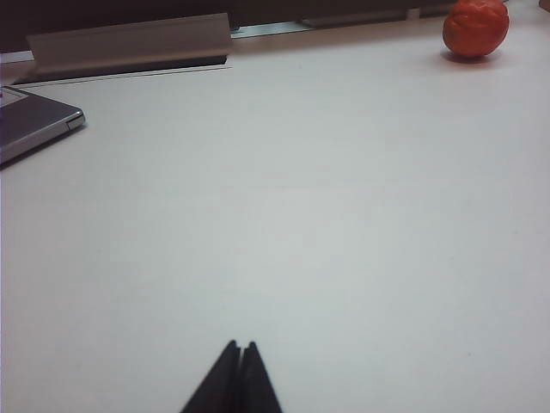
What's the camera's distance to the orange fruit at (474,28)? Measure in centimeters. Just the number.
51.4
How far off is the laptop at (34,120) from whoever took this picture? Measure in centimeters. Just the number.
47.8
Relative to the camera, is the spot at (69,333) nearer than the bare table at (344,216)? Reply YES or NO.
YES
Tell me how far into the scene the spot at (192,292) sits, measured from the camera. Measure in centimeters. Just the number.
26.5
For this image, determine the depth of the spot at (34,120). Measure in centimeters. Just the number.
47.8
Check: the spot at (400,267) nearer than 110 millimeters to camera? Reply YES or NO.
NO
